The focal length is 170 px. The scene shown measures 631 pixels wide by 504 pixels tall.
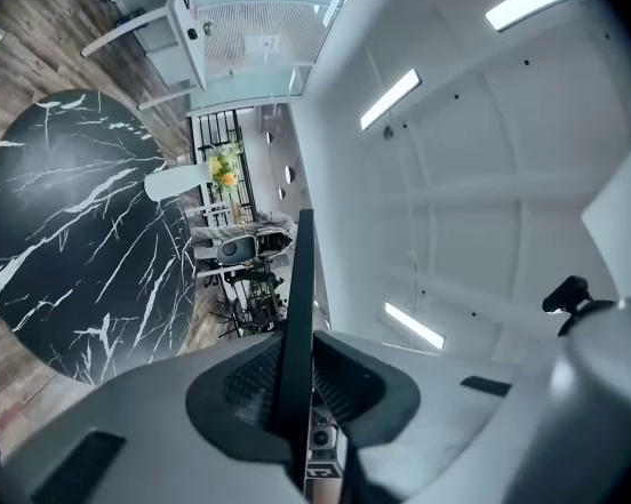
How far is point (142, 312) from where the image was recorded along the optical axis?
313 millimetres

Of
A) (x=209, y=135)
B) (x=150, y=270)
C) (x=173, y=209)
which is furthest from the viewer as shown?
(x=209, y=135)

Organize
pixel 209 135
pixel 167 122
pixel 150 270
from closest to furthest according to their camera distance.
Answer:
pixel 150 270, pixel 167 122, pixel 209 135

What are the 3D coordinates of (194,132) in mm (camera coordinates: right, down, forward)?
(-2432, -2492, 2604)

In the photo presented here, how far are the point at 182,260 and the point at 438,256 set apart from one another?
3.46m

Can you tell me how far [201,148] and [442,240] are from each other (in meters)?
4.84

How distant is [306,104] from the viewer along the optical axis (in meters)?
3.09

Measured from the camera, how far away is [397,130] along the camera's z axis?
2.71 meters

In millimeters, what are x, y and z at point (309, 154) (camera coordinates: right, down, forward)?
(-103, -2036, 3321)

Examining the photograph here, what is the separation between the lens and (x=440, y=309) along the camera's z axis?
278.5 centimetres

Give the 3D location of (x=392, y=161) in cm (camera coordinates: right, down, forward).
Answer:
(156.7, -178.2, 309.9)

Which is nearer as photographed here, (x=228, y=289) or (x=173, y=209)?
(x=173, y=209)

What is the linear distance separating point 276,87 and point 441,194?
11.628 feet

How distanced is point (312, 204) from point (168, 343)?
340.4 cm

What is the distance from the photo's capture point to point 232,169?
503 millimetres

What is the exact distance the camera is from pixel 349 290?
13.523 ft

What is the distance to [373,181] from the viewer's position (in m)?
3.77

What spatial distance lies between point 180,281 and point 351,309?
13.733 feet

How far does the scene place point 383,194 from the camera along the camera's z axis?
3614mm

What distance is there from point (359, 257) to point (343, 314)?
58.87 inches

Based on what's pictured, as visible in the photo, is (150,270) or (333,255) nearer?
(150,270)

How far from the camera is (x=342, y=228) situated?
378.2cm

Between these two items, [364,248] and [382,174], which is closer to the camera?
[382,174]
